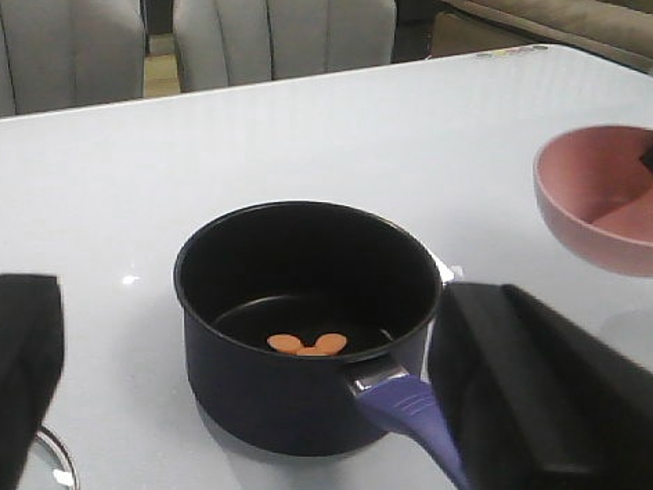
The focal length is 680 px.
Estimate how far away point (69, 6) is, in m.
1.311
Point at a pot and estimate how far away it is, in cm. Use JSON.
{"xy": [307, 271], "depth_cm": 52.3}
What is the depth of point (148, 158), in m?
0.775
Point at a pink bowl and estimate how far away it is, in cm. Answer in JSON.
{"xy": [591, 172], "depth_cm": 52.2}
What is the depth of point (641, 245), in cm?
42.4
